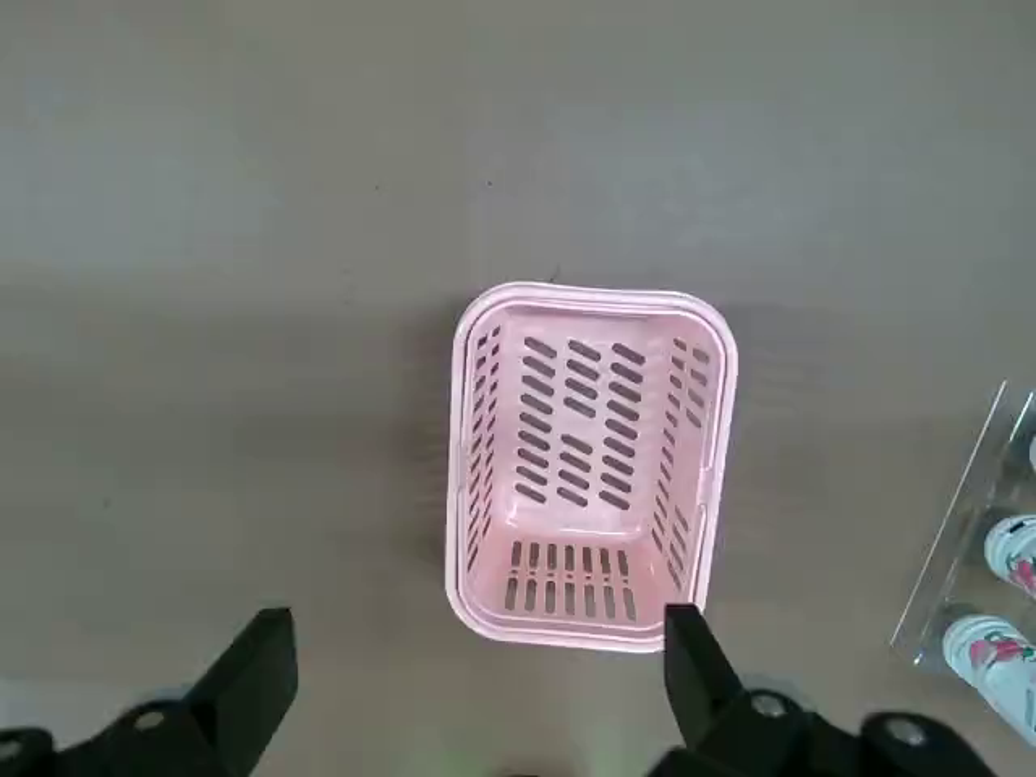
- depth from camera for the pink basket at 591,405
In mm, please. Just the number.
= 597
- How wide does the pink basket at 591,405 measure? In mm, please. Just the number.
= 195
